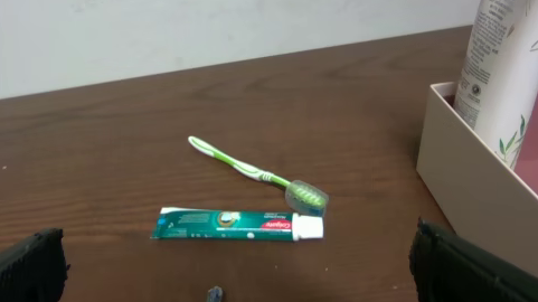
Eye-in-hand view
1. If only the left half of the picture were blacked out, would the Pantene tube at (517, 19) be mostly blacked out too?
No.
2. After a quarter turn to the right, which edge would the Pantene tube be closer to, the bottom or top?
Bottom.
